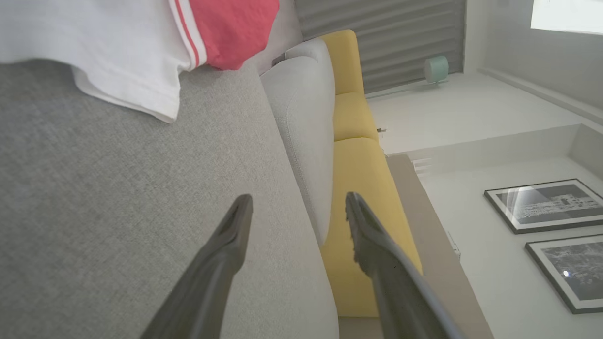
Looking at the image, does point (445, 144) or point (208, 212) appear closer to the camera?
point (208, 212)

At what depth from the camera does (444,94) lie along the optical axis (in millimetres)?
2942

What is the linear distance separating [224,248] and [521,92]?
3.463 m

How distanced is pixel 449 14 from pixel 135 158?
4.169m

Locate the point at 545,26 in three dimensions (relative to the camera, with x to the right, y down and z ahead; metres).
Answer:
(2.336, -1.379, 2.239)

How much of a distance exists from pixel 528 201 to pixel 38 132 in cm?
220.6

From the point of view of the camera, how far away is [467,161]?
2020 millimetres

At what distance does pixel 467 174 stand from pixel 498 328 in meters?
1.287

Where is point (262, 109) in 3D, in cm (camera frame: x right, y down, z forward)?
(-5.8, -8.9, 36.3)

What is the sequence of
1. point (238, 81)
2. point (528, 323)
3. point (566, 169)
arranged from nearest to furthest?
point (238, 81)
point (528, 323)
point (566, 169)

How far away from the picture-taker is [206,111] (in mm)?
214

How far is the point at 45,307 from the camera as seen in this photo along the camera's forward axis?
0.299 feet

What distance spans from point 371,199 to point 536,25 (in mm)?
2809

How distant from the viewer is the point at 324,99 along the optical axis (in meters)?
1.314

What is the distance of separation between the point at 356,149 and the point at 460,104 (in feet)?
5.664

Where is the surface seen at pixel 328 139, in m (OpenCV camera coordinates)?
(0.133, -0.146, 1.206)

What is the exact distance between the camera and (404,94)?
3.265 meters

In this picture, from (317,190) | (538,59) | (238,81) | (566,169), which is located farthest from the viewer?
(538,59)

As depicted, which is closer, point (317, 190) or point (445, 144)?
point (317, 190)

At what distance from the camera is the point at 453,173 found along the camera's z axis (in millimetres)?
2054

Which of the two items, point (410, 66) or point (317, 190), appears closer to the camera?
point (317, 190)

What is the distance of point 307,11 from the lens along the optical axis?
330.4cm

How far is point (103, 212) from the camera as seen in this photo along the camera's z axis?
0.390ft
